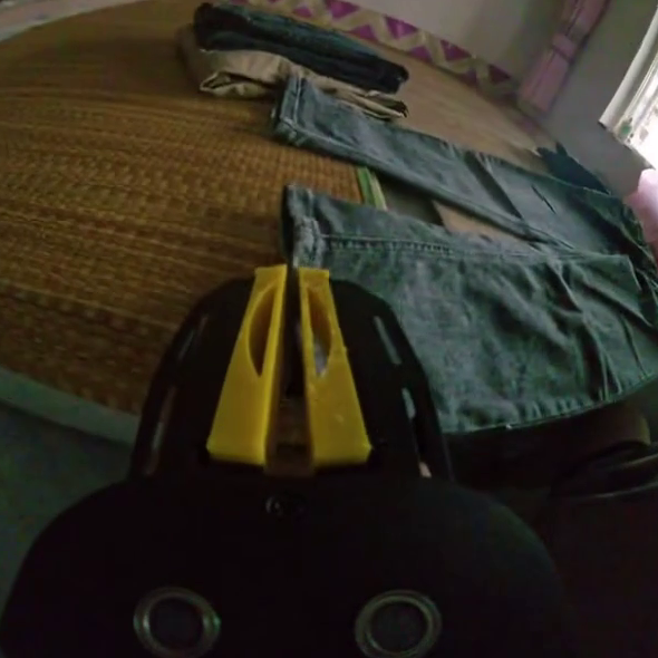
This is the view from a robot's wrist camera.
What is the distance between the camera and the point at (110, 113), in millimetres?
302 mm.
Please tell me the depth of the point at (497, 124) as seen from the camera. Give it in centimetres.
119.3 cm.
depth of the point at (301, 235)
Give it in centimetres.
27.1 cm.
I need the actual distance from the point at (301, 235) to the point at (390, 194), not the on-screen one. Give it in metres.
0.217 m.
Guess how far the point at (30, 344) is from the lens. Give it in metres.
0.165 m.
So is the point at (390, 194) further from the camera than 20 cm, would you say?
Yep.
